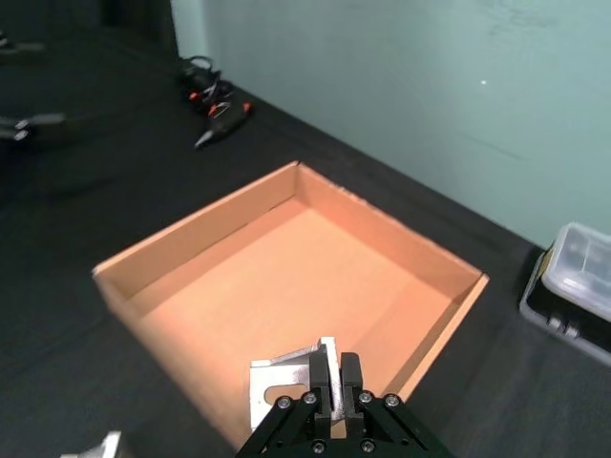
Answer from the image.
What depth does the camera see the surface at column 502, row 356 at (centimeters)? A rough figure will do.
28 cm
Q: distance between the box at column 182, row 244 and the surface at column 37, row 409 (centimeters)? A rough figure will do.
14 cm
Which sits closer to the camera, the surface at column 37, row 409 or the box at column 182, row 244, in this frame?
the surface at column 37, row 409
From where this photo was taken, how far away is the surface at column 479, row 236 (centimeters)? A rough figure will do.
38 cm
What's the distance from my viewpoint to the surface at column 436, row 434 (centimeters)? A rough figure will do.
24 cm
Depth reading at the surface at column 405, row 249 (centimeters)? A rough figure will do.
32 cm
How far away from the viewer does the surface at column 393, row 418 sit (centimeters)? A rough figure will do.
13 cm
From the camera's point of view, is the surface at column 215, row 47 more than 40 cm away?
yep
